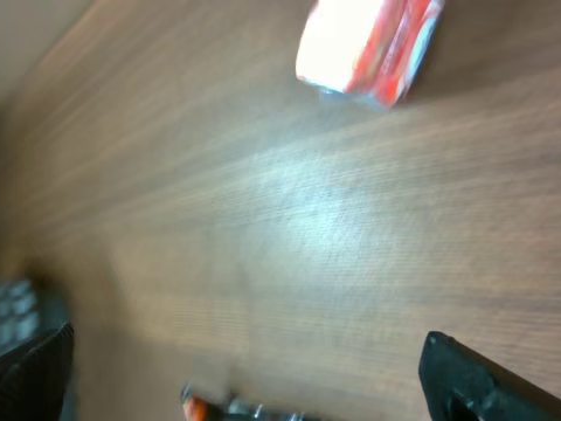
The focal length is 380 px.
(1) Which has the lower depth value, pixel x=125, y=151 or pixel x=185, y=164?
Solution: pixel x=185, y=164
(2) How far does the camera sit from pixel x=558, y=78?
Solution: roughly 6.5 inches
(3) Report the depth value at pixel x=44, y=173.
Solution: roughly 21.2 inches
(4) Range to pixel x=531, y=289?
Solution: roughly 6.8 inches
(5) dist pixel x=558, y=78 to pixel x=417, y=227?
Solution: roughly 3.3 inches
